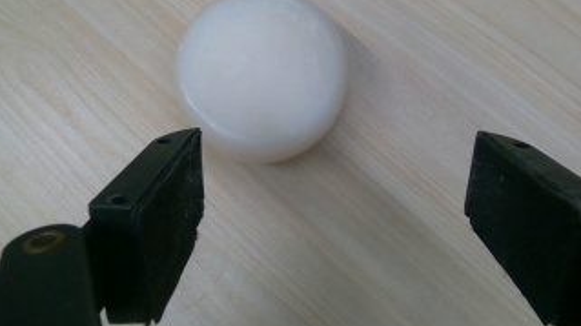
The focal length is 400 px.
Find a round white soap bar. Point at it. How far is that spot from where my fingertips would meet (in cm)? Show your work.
Where the fingertips would meet: pixel (327, 146), depth ≈ 11.2 cm
Round white soap bar: pixel (263, 59), depth ≈ 14.1 cm
Forward = object depth - fingertip depth = 14.1 - 11.2 = 2.9 cm
Right of the fingertips ≈ -2.1 cm
Down from the fingertips ≈ -2.9 cm
Distance = √(forward² + right² + down²) = √(2.9² + (-2.1)² + (-2.9)²) = 4.6 cm
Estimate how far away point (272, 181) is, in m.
0.172
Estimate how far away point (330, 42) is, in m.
0.145
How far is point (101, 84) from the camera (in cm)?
17.9
